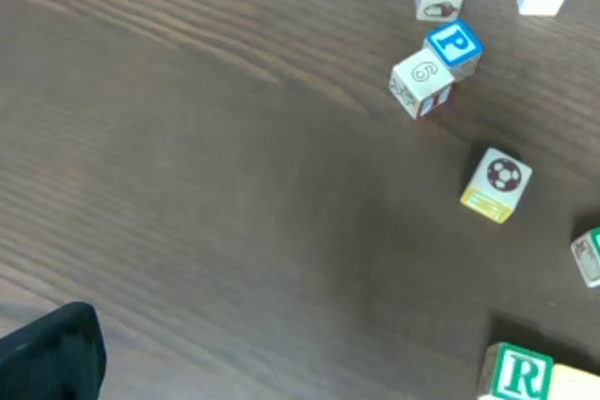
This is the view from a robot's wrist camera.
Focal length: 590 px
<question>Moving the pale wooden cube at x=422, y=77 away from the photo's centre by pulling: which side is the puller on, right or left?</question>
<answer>right</answer>
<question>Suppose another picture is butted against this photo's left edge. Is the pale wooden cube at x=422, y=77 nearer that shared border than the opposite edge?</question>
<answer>no</answer>
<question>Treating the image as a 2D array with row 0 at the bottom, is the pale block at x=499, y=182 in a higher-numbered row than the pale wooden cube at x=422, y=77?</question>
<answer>no</answer>
